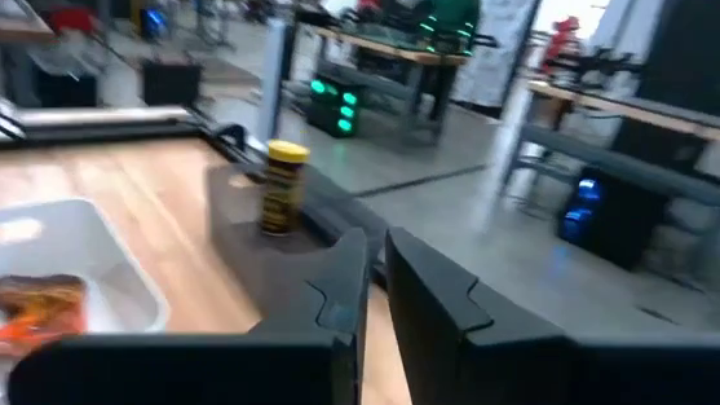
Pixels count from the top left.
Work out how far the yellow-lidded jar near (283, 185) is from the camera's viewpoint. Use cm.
That's 51.9 centimetres.
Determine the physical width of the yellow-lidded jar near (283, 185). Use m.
0.043 metres, roughly.
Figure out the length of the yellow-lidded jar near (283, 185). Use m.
I'd put the yellow-lidded jar near (283, 185) at 0.119 metres.
